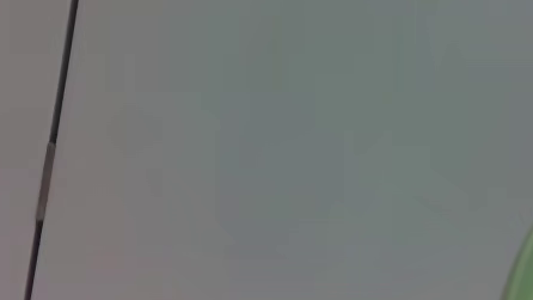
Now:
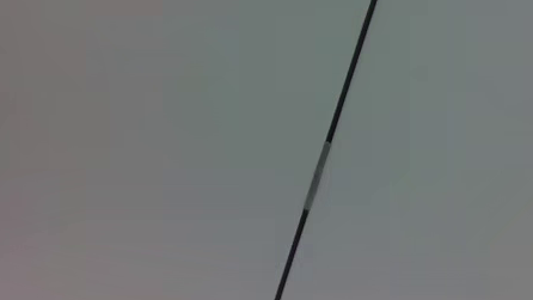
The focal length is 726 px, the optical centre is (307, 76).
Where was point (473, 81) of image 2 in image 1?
[198, 55]
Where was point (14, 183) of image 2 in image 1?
out of view
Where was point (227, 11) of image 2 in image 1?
out of view
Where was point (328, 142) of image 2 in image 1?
[52, 145]
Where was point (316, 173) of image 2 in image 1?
[44, 181]
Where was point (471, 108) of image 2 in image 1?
[200, 82]
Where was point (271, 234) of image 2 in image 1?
[5, 256]
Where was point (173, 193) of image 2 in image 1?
out of view
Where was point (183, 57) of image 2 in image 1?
out of view
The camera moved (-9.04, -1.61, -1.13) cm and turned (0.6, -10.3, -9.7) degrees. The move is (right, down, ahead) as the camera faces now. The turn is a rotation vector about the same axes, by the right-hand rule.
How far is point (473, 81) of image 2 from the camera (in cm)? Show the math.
Match in image 1: (198, 55)
Lens distortion: small
Without the rotation = (198, 55) rotated by (-0.6, 10.3, 9.7) degrees = (333, 56)
Shift in x = 333 - 473 = -140 px
Pixels from centre = 333 - 307 = 26 px
Depth = (focal length · move right - pixels from centre · move ahead) / shift = (726 · (-9.04) - 26 · (-1.13)) / (-140) = (-6563.04 - (-29.38)) / (-140) = -6533.66 / (-140) = 46.7 cm
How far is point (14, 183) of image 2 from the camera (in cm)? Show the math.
Match in image 1: out of view, so can't triangulate
Estimated depth ≈ 47.6 cm
